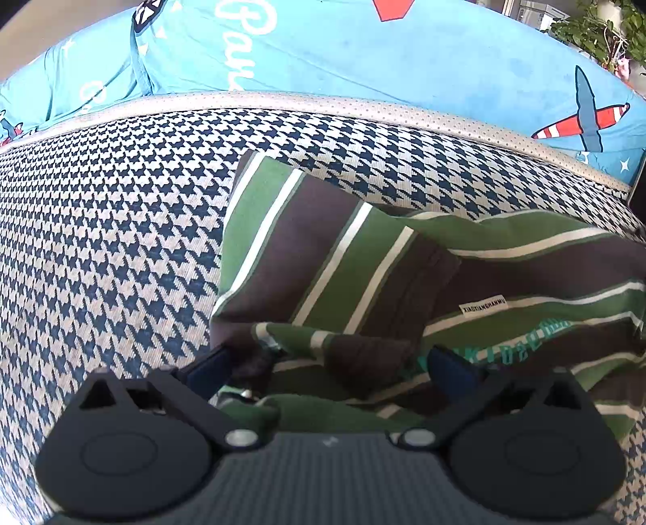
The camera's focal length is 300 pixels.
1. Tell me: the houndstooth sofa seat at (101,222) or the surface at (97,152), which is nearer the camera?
houndstooth sofa seat at (101,222)
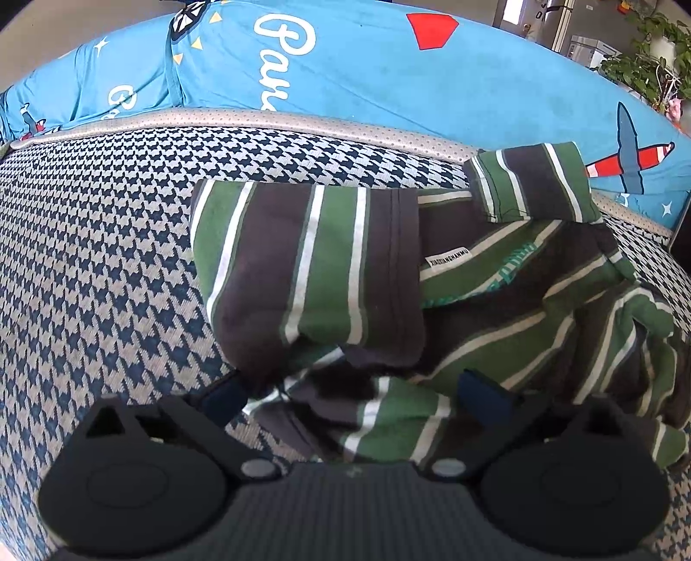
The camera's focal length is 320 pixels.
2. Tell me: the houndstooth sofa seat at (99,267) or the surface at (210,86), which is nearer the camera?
houndstooth sofa seat at (99,267)
